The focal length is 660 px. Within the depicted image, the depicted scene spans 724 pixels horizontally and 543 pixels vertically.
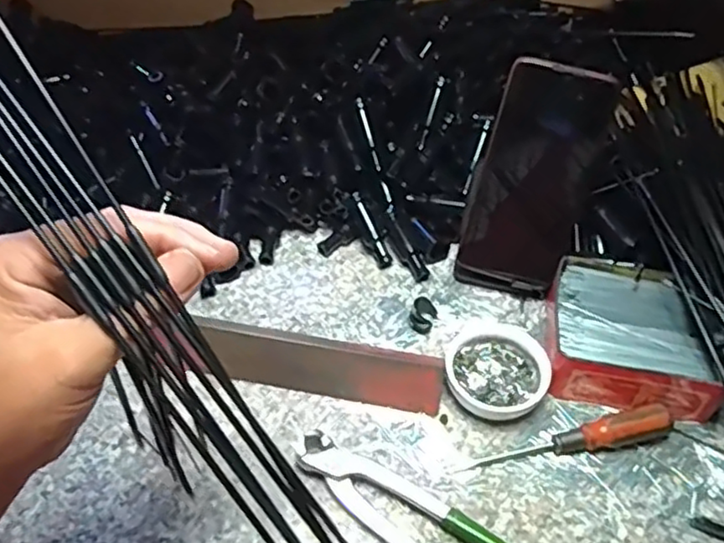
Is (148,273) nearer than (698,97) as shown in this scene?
Yes

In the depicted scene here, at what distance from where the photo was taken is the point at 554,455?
0.454m

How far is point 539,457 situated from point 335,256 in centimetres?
24.1

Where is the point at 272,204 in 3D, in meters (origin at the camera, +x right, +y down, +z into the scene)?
(-0.078, -0.059, 0.582)

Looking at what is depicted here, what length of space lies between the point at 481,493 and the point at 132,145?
0.418m

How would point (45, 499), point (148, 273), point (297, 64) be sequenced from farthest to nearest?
point (297, 64) → point (45, 499) → point (148, 273)

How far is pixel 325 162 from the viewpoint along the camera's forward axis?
582 mm

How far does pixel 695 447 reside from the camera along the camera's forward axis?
1.519ft

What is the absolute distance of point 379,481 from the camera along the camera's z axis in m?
0.439

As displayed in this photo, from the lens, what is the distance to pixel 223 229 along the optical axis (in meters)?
0.563

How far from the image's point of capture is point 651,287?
508mm

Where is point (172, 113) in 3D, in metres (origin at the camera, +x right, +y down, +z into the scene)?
(-0.181, -0.151, 0.632)

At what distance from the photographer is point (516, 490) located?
17.22 inches

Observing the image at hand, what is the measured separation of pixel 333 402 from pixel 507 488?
0.134 metres

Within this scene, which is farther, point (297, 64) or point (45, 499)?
point (297, 64)

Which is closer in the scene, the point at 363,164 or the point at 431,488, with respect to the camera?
the point at 431,488

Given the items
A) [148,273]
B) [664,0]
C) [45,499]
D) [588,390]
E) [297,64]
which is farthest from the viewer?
[297,64]

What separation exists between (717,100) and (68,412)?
57.2 centimetres

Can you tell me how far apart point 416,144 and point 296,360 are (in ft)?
0.756

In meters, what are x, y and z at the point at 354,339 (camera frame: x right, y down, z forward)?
(-0.006, 0.054, 0.524)

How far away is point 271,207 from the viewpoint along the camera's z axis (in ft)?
1.913

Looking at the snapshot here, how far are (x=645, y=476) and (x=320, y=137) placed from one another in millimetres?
372

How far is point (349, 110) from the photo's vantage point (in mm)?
600
